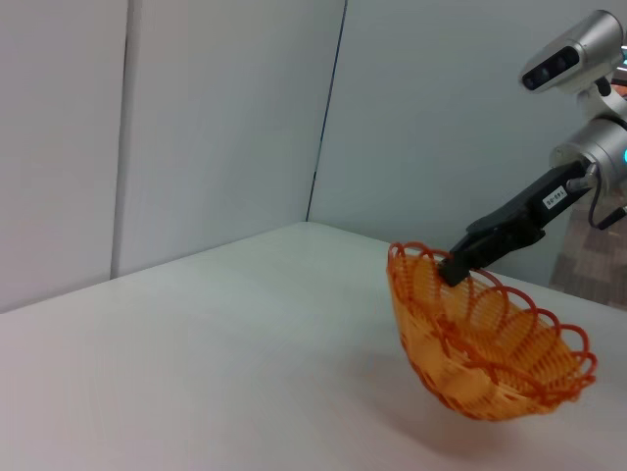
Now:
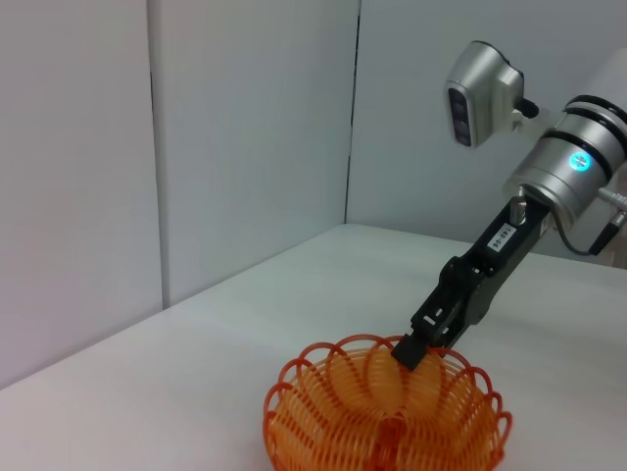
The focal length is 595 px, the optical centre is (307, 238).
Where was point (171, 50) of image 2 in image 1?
[151, 17]
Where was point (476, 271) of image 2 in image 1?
moved
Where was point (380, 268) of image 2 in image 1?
[336, 267]
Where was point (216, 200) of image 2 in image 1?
[178, 177]
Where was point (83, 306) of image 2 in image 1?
[27, 264]
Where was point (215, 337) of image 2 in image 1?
[160, 312]
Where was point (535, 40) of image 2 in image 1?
[510, 65]
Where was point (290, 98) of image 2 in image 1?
[266, 87]
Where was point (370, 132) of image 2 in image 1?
[342, 135]
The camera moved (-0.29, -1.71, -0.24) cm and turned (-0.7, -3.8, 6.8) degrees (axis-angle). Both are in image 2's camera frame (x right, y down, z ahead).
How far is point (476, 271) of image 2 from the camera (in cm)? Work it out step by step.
In image 1: it moved, so can't triangulate
Depth ≈ 39.3 cm
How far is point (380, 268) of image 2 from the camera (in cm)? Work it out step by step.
In image 1: (336, 267)
Lens distortion: small
Without the rotation = (336, 267) rotated by (0.7, 3.8, -6.8) degrees = (378, 254)
Shift in y = 254 − 268 = -14 px
Pixels from centre = 254 − 238 = 16 px
Depth = (focal length × move down − pixels from centre × move ahead) / shift = (595 × (-1.71) − 16 × (-0.24)) / (-14) = (-1017.45 − (-3.84)) / (-14) = -1013.61 / (-14) = 72.4 cm
